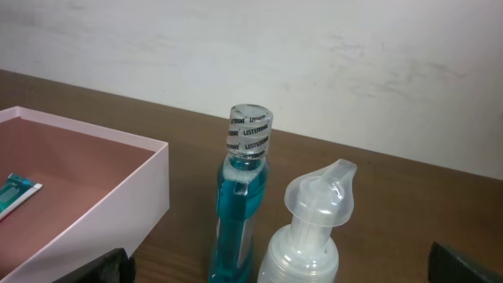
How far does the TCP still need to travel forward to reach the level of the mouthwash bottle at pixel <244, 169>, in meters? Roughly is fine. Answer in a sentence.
In the pointing direction, the distance still to close between the jaws and the mouthwash bottle at pixel <244, 169> is 0.12 m.

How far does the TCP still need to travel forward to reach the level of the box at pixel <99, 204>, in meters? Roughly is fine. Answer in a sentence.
In the pointing direction, the distance still to close between the jaws and the box at pixel <99, 204> is 0.11 m.

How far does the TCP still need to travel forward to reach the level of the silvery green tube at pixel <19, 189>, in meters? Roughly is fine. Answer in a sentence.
In the pointing direction, the distance still to close between the jaws and the silvery green tube at pixel <19, 189> is 0.21 m.

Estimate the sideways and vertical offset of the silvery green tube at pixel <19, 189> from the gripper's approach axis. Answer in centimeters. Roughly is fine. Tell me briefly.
You'd move 29 cm to the left and 10 cm down.

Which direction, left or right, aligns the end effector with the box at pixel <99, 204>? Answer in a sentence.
To reach the box at pixel <99, 204>, the hand has to go left.

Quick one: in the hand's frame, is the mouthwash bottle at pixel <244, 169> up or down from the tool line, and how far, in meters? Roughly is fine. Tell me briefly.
It's 0.02 m down.

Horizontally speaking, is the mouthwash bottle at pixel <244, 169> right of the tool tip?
no

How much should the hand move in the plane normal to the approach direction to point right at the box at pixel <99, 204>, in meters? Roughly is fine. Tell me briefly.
Move 0.13 m to the left and 0.05 m down.

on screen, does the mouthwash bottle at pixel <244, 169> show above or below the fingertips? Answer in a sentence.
The mouthwash bottle at pixel <244, 169> appears above the fingertips in the photo.

